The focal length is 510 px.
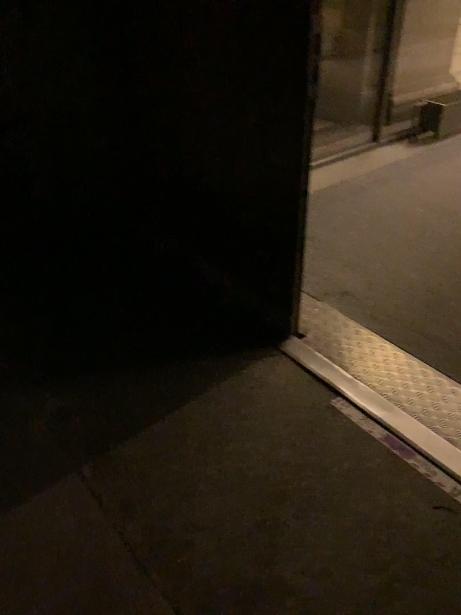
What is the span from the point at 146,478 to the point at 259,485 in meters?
0.33

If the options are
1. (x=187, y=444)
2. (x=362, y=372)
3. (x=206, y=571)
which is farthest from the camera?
(x=362, y=372)

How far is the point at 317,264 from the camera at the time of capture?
8.29ft

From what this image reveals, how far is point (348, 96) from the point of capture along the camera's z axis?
14.6 ft

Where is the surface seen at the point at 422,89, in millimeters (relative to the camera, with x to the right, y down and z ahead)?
(1809, -1985, 4777)

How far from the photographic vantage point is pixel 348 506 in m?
1.38

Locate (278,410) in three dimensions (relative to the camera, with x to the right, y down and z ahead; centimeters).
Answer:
(16, 36, 168)

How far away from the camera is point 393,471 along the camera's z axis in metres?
1.47

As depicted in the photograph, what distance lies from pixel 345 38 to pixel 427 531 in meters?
4.10

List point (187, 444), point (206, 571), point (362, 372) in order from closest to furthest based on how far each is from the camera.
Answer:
1. point (206, 571)
2. point (187, 444)
3. point (362, 372)

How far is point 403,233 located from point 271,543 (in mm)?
1952

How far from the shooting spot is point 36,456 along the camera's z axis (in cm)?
157

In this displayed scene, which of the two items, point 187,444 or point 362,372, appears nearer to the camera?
point 187,444

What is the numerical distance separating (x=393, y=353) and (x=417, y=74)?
3.74 meters

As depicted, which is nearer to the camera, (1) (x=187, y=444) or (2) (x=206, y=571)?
(2) (x=206, y=571)

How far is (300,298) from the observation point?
224 cm

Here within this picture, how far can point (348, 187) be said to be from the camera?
3.29 metres

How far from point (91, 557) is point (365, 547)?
696 mm

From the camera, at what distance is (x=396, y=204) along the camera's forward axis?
121 inches

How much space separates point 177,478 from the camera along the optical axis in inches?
58.2

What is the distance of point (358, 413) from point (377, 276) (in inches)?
37.9

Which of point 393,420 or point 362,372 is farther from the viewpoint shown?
point 362,372

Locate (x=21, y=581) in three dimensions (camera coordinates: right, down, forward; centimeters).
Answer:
(-52, 70, 127)
